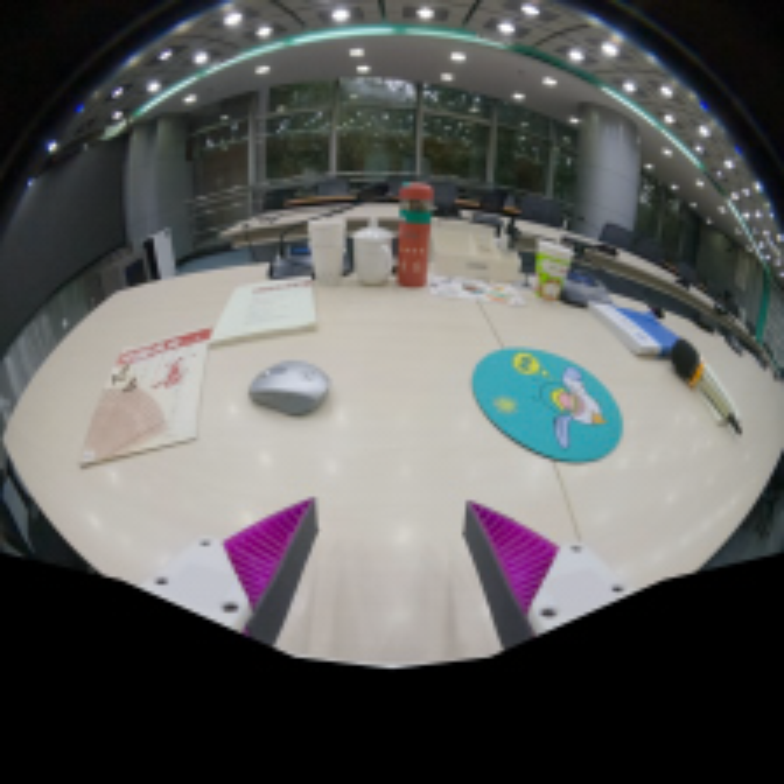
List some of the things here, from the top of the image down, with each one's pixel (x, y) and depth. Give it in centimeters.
1. red bottle: [414, 201]; 51.3 cm
2. white lidded mug: [327, 236]; 54.3 cm
3. white lidded mug: [372, 246]; 55.9 cm
4. beige tissue box: [456, 246]; 70.0 cm
5. green and white cup: [551, 260]; 55.0 cm
6. beige booklet: [267, 306]; 51.8 cm
7. silver computer mouse: [292, 386]; 31.1 cm
8. round teal mouse pad: [547, 404]; 34.5 cm

